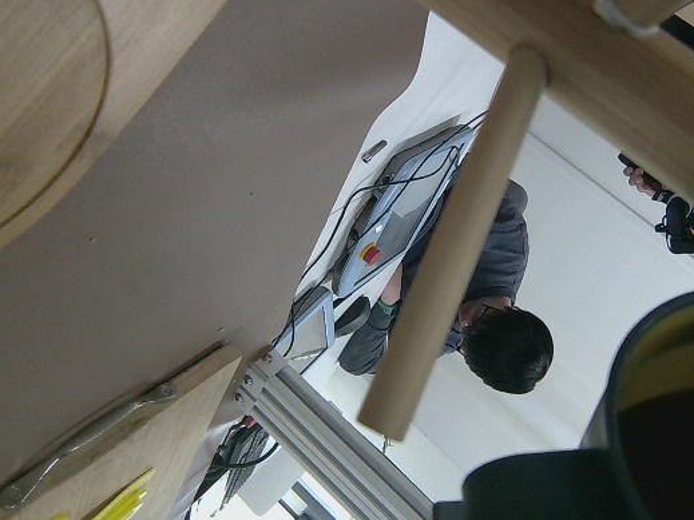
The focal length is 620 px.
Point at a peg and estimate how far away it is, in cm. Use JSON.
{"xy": [447, 266], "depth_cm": 11.6}
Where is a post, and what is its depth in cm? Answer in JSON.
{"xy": [601, 52], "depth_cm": 12.3}
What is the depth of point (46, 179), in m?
0.210
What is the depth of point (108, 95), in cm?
20.8
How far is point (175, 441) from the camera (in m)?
0.500
